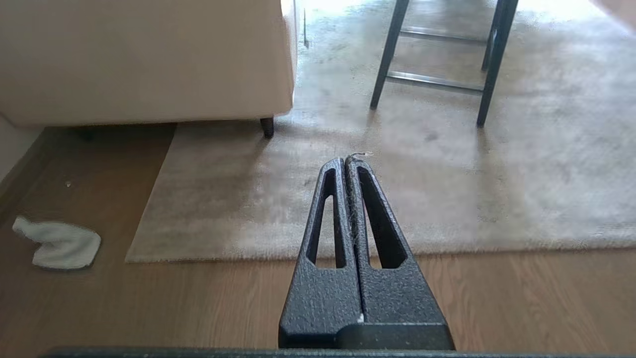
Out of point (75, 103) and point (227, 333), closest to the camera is point (227, 333).
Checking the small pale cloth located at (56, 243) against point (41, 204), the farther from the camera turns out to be point (41, 204).
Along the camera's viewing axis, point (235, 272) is 80.5 cm out.
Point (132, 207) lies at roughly 94.0 cm from the camera.
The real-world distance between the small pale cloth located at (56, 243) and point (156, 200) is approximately 25.4 cm.
